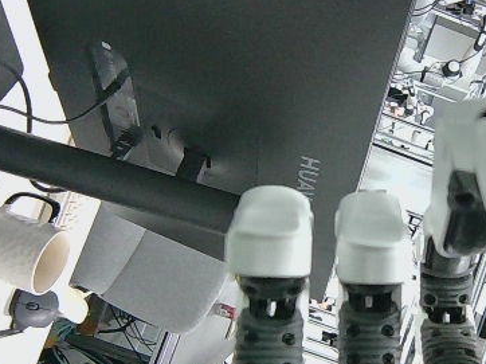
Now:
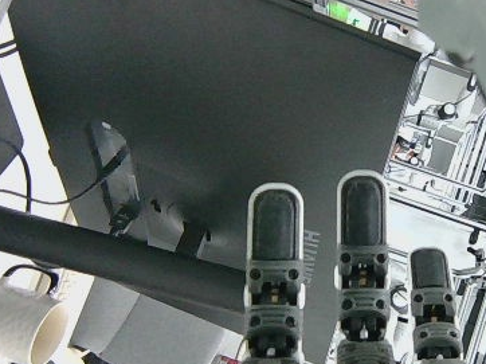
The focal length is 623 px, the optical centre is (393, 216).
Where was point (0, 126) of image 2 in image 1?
[0, 50]
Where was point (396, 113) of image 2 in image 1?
[399, 29]
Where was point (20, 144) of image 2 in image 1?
[20, 70]
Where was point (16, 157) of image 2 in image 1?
[17, 83]
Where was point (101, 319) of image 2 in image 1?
[102, 261]
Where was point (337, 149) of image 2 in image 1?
[338, 71]
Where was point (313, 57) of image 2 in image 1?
out of view
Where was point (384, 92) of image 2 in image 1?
[386, 9]
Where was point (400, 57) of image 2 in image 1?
out of view
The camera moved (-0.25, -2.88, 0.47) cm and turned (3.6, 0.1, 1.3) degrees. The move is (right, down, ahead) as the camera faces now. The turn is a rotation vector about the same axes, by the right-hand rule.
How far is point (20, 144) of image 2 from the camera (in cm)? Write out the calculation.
Same point in image 1: (20, 70)
Lens distortion: small
Without the rotation = (20, 70) rotated by (-3.6, -0.1, -1.3) degrees = (20, 119)
Parallax in y = 119 - 144 = -25 px
Pixels from centre = 119 - 216 = -97 px
Depth = (focal length * move down - pixels from centre * move ahead) / parallax = (623 * (-2.88) - (-97) * 0.47) / (-25) = (-1794.24 - (-45.59)) / (-25) = -1748.65 / (-25) = 69.9 cm
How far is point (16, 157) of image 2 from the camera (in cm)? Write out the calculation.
Same point in image 1: (17, 83)
Lens distortion: small
Without the rotation = (17, 83) rotated by (-3.6, -0.1, -1.3) degrees = (17, 132)
Parallax in y = 132 - 157 = -25 px
Pixels from centre = 132 - 216 = -84 px
Depth = (focal length * move down - pixels from centre * move ahead) / parallax = (623 * (-2.88) - (-84) * 0.47) / (-25) = (-1794.24 - (-39.48)) / (-25) = -1754.76 / (-25) = 70.2 cm
